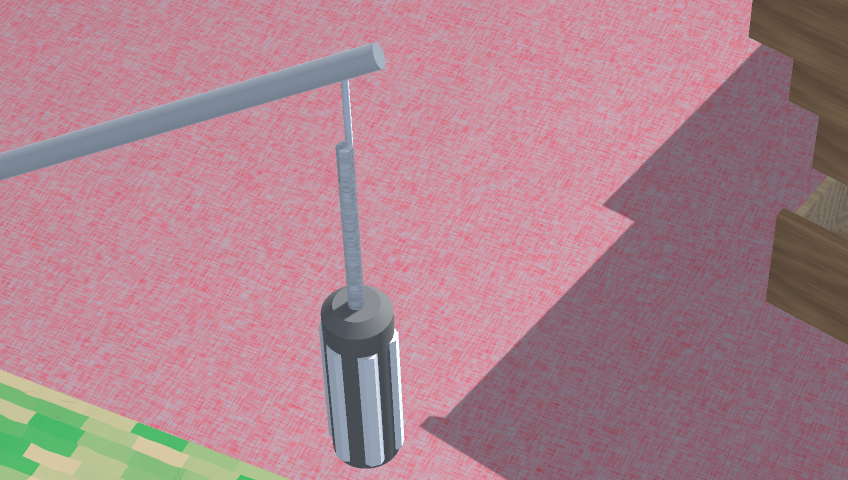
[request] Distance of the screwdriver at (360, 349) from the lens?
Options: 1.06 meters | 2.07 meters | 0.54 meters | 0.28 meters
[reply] 0.54 meters
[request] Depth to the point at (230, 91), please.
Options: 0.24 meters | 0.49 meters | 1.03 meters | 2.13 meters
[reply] 0.49 meters
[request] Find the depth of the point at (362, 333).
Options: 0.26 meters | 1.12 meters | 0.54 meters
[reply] 0.54 meters
